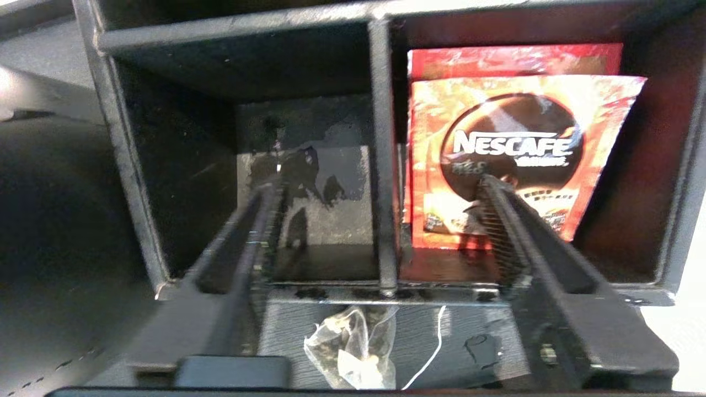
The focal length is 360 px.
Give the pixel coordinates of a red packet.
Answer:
(518, 160)

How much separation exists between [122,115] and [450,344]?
0.165 metres

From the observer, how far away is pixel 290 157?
0.176 metres

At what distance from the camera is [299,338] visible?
17.5cm

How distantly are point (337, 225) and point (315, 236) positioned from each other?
1.2 centimetres

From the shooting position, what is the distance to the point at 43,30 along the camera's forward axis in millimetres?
184

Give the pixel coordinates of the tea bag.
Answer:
(353, 352)

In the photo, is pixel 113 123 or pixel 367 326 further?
pixel 367 326

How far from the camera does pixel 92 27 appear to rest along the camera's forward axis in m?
0.107

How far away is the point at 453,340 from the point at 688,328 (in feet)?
0.364

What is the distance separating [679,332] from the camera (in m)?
0.171

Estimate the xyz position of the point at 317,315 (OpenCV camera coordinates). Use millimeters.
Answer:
(-20, 53, 174)

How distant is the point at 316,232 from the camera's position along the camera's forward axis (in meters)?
0.179

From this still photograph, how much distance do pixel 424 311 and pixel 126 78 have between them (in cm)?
15.3

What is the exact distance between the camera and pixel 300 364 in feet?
0.586

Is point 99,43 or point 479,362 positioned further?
point 479,362

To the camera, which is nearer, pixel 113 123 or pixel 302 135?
pixel 113 123

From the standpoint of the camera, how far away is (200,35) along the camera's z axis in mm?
105

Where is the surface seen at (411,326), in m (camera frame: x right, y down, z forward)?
(0.025, 0.058, 0.172)
